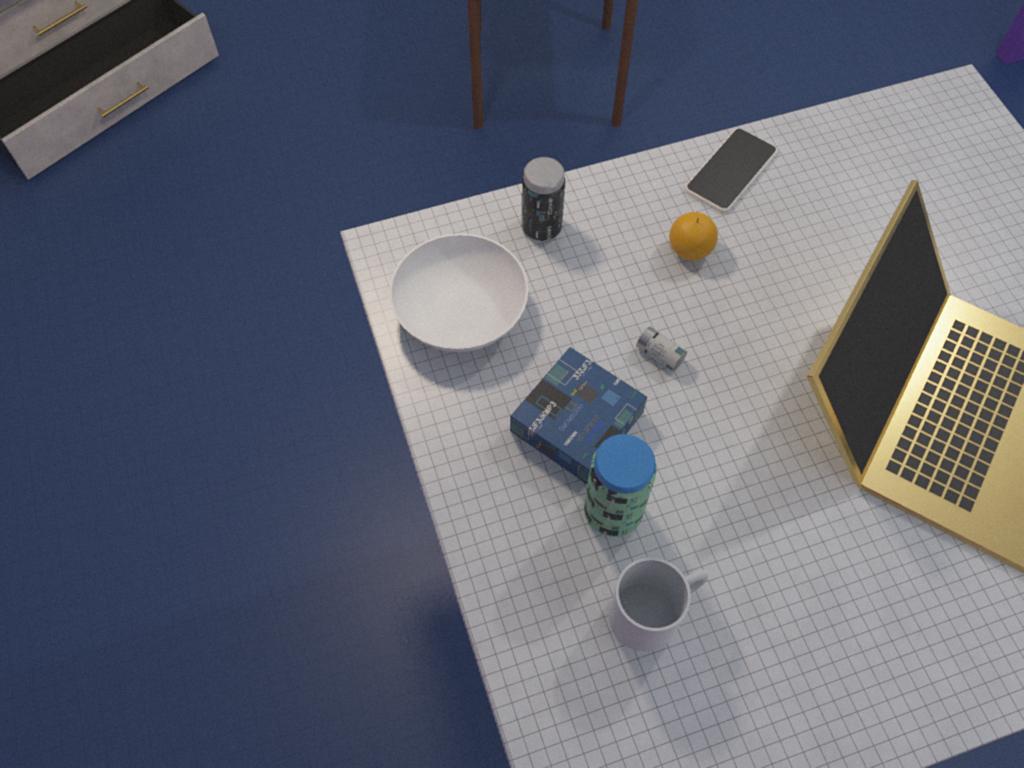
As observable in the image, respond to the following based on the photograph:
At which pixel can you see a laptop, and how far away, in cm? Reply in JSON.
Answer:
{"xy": [928, 393], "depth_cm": 128.0}

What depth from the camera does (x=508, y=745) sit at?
108.0cm

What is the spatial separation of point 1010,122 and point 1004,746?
1194 mm

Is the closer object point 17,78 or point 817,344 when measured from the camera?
point 817,344

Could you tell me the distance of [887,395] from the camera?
1.242 meters

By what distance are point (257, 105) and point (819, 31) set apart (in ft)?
5.381

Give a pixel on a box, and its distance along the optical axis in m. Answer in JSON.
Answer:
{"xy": [576, 412], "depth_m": 1.228}

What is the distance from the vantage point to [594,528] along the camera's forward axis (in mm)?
1193

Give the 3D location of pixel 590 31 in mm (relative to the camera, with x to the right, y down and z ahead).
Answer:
(231, -1035, 2858)

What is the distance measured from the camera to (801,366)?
4.309 feet

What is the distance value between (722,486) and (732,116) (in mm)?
1741

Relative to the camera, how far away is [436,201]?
255.2 centimetres

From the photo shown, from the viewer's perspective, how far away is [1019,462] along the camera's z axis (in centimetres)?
123.2

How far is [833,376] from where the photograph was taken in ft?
3.707

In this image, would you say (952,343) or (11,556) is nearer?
(952,343)

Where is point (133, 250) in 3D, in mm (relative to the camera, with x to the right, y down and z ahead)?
(-963, -340, 2476)

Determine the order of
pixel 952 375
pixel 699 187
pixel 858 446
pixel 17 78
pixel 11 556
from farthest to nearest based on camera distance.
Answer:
pixel 17 78 → pixel 11 556 → pixel 699 187 → pixel 952 375 → pixel 858 446

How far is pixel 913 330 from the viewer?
4.189 feet

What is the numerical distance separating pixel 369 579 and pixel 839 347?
4.071 feet
